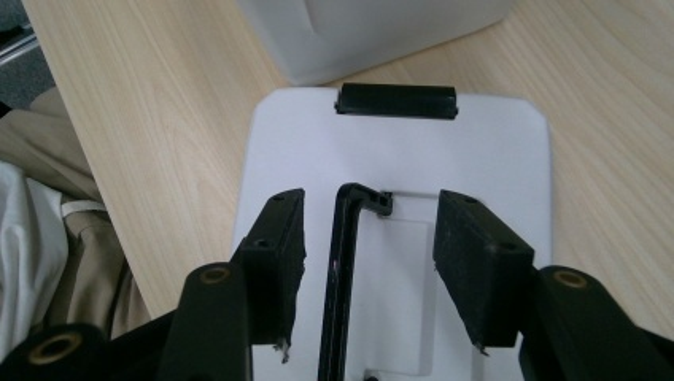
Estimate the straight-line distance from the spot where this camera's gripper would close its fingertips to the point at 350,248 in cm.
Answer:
4.2

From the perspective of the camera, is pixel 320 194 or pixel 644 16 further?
pixel 644 16

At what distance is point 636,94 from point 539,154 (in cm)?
9.0

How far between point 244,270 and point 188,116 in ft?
0.687

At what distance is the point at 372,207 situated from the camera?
17.6cm

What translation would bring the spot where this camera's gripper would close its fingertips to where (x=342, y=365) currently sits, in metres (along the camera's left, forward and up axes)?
(0.006, 0.030, -0.066)

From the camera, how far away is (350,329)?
185mm

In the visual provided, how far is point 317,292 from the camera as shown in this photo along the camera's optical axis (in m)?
0.190

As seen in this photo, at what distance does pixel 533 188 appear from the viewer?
18.6 centimetres

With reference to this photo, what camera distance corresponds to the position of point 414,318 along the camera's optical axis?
184 mm

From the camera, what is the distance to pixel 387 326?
18.4cm

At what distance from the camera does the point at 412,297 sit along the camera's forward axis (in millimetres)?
186

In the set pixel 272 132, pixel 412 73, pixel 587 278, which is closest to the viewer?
pixel 587 278

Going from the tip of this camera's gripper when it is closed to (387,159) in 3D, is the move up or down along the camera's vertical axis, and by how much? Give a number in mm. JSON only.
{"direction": "up", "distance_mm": 24}

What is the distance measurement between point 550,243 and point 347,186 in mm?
115

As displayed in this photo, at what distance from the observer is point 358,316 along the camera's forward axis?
18.6cm

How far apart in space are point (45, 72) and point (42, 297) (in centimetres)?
110.2

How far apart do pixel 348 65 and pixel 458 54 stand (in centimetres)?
7.7

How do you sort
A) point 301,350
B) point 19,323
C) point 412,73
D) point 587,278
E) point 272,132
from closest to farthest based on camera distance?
point 587,278, point 301,350, point 272,132, point 412,73, point 19,323

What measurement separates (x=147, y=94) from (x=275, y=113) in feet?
0.378

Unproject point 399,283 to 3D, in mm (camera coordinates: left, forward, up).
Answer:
(-34, 187, -51)

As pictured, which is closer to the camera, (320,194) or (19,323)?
(320,194)

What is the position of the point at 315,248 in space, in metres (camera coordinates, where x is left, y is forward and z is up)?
(0.012, 0.194, -0.033)

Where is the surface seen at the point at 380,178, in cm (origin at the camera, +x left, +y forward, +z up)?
(-2.5, 19.6, 0.7)

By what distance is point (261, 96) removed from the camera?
0.244 meters

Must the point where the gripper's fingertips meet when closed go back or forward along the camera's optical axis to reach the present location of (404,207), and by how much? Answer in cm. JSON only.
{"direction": "forward", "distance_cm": 8.0}
